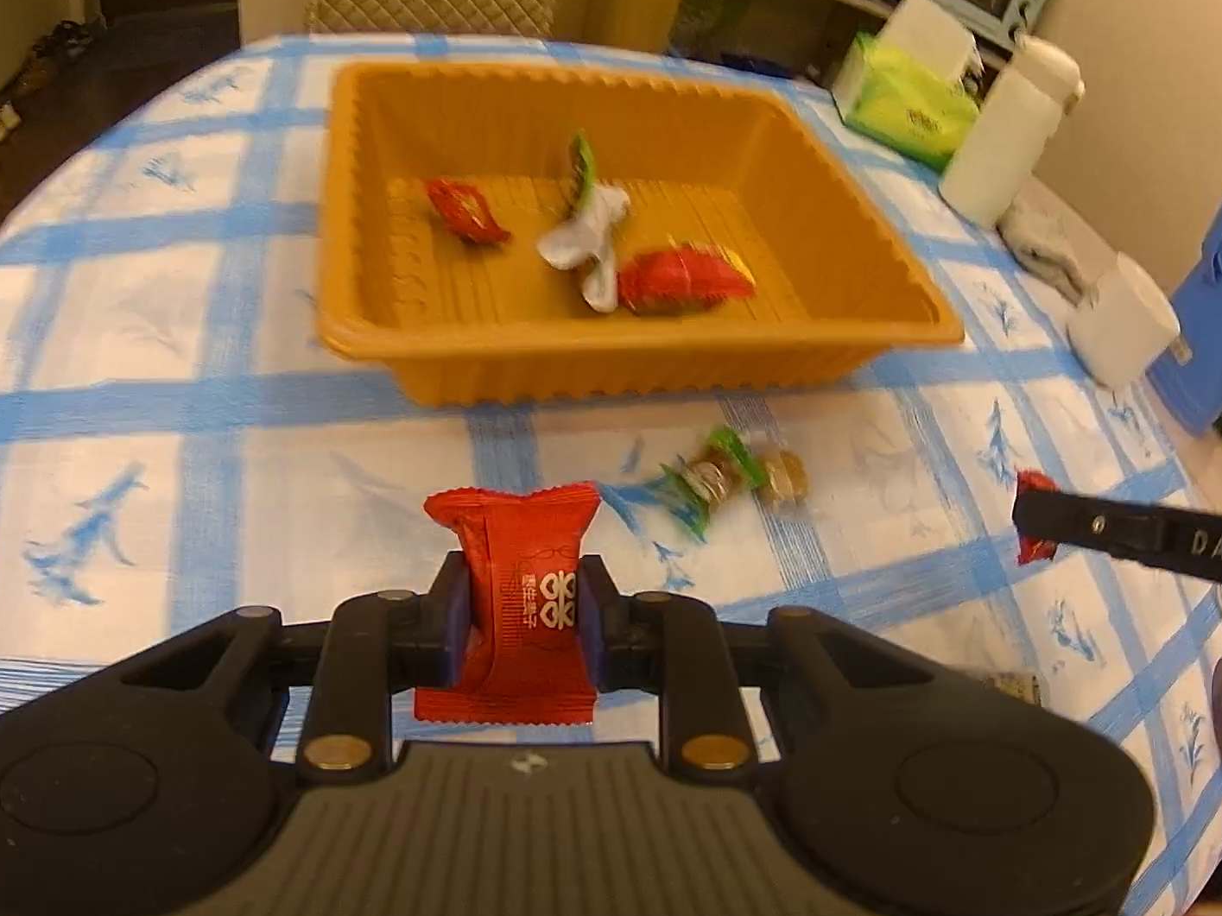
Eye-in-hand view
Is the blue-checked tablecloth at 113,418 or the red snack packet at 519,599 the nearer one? The red snack packet.
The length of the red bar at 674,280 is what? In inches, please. ~2.3 in.
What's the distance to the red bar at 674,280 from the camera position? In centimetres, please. ~26.1 cm.
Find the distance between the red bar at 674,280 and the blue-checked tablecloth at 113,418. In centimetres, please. ~24.3 cm.
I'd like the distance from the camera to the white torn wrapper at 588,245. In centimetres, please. ~28.8 cm.
